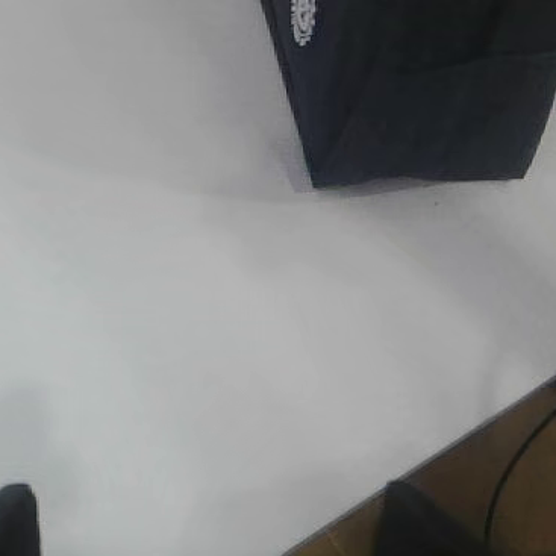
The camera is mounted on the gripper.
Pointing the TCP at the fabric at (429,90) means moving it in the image up.
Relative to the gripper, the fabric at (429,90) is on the right.
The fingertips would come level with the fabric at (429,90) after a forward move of 26.6 cm.
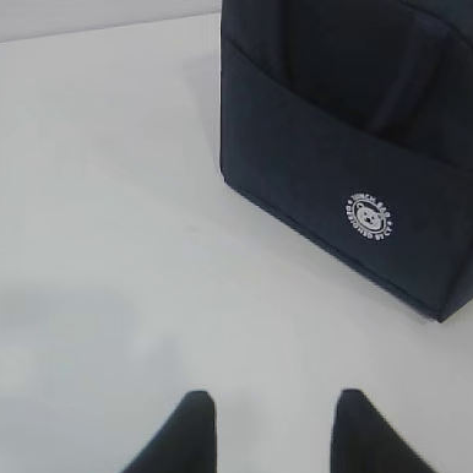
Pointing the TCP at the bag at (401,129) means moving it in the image up.
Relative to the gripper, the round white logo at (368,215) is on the right.
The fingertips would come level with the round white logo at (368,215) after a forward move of 26.1 cm.
